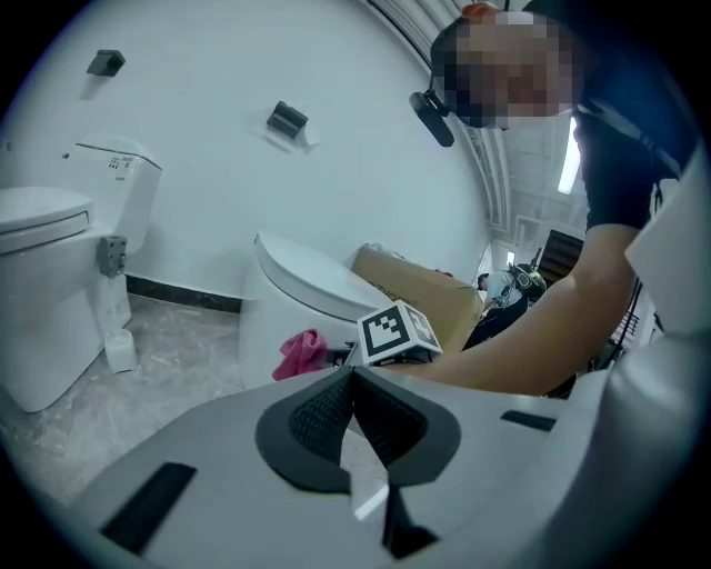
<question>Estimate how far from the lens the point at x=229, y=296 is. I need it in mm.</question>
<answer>about 789 millimetres</answer>
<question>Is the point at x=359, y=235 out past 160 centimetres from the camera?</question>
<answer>no</answer>
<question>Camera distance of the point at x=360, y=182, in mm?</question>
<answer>about 990 millimetres</answer>
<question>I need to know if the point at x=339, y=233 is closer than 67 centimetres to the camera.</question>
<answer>no</answer>
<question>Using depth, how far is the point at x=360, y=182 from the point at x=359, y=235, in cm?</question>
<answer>about 35.0 centimetres</answer>
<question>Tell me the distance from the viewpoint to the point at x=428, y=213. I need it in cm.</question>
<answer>about 150.6 centimetres</answer>
